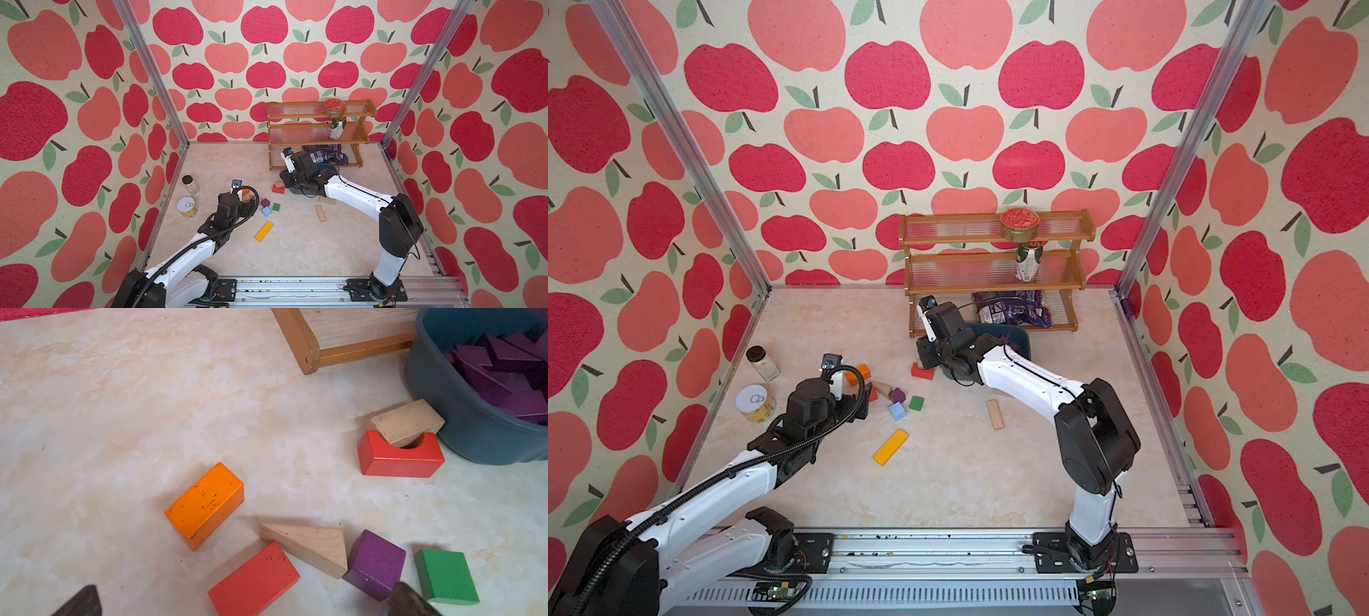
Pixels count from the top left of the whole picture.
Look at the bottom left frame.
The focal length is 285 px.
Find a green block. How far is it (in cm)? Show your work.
Pixel: (446, 576)
Endpoints: (420, 583), (469, 571)
Size in the image = √((469 − 420)² + (583 − 571)²) = 50 px
True size ≈ 3.3 cm
Depth = focal length × true size / size in the image = 285 × 3.3 / 50 = 18.8 cm
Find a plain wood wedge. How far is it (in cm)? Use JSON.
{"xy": [310, 545], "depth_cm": 19.9}
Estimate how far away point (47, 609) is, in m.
0.21
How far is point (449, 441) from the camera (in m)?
0.25
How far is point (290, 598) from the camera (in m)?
0.21
